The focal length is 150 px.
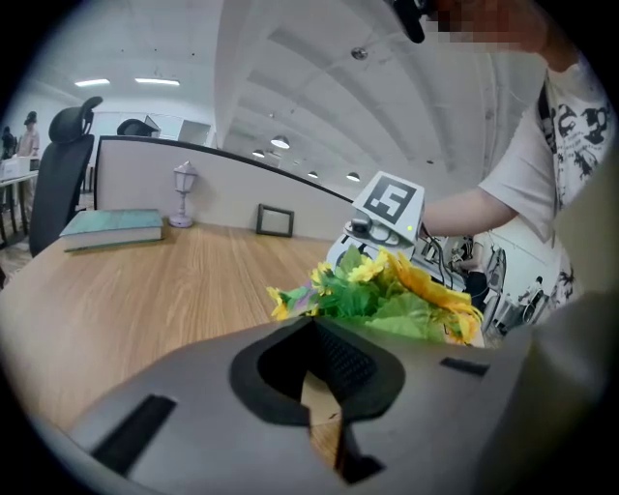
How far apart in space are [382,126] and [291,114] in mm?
2497

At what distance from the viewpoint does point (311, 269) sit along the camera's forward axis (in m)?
0.398

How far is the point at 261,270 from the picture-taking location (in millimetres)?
310

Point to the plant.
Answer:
(386, 296)

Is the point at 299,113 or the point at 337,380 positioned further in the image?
the point at 299,113

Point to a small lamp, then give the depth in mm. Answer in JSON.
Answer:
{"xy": [183, 190], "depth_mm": 322}

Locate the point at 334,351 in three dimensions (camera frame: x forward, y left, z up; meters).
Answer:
(0.077, -0.015, -0.065)

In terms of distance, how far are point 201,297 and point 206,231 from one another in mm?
286

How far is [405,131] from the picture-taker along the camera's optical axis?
2.700m

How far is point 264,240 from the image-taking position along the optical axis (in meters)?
0.485

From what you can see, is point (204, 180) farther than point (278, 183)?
No

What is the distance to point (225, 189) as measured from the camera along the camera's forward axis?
43.7 cm

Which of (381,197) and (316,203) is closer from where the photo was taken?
(381,197)

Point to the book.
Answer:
(112, 228)

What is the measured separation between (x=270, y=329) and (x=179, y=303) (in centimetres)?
17.1

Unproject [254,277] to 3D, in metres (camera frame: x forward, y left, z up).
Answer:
(0.275, 0.108, -0.064)

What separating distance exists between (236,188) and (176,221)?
0.731 ft

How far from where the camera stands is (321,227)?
2.407 feet

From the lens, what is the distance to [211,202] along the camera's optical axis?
16.83 inches

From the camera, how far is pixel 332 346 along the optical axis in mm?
78
